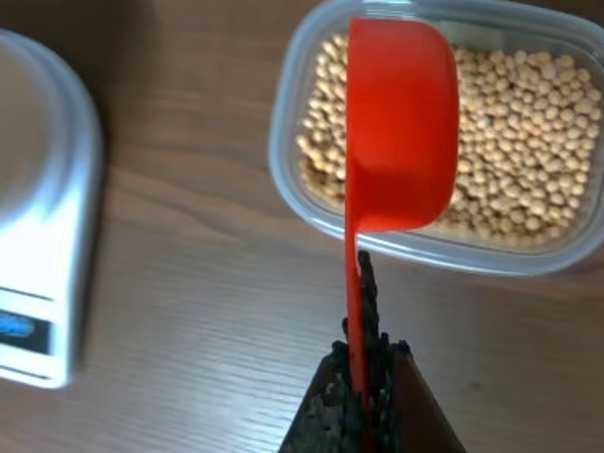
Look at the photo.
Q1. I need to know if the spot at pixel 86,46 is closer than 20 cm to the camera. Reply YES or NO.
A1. NO

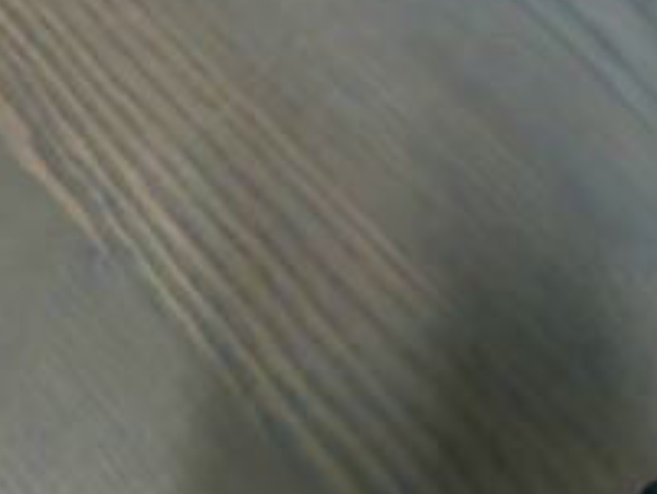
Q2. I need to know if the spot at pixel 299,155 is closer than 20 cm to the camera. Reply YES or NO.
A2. NO

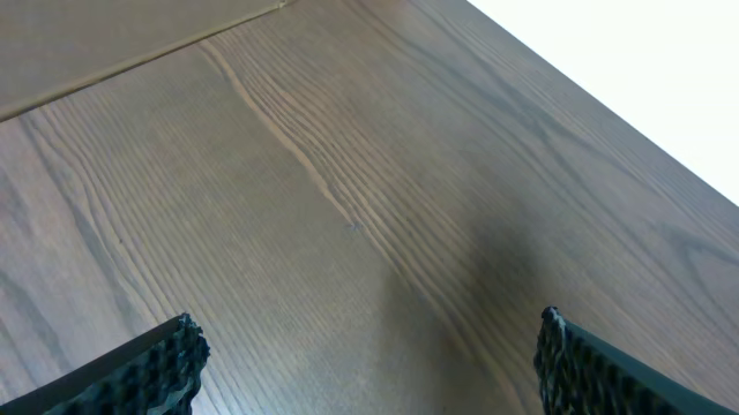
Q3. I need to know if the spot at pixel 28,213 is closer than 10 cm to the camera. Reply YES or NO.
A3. NO

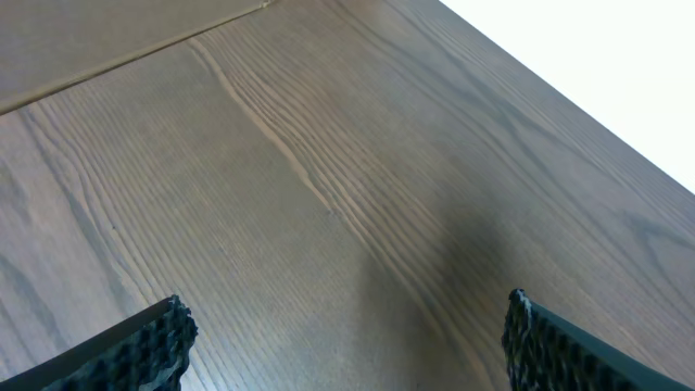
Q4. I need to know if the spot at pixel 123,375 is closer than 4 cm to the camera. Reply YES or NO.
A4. NO

